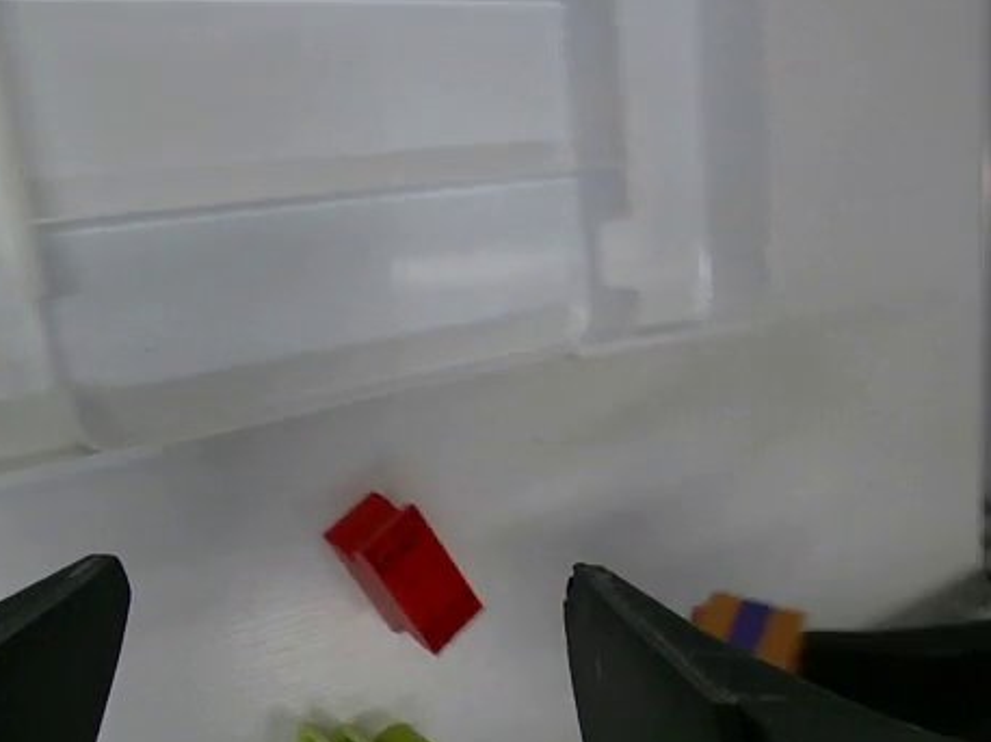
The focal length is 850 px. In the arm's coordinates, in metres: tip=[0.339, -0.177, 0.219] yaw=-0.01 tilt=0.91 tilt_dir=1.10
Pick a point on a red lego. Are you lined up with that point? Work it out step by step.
Red lego: at (403, 574)
Going straight down, the gripper lands at: (93, 479)
Error right in the picture ≈ 0.118 m
Error up in the picture ≈ -0.042 m
Picture right, in the arm's axes = (cos(yaw), sin(yaw)) = (cos(-0.01), sin(-0.01)) = (1.000, -0.010)
Picture up, in the arm's axes = (-sin(yaw), cos(yaw)) = (0.010, 1.000)
Move = error right * picture right + error up * picture up = 0.118 * (1.000, -0.010) + (-0.042) * (0.010, 1.000) = (0.118, -0.043) m
Target = tip + move = (0.339, -0.177) + (0.118, -0.043) = (0.457, -0.220) m
Distance to move = sqrt(0.118^2 + (-0.043)^2) = 0.126 m
Lined up (within 0.02 m)? 0.126 >= 0.02, so no
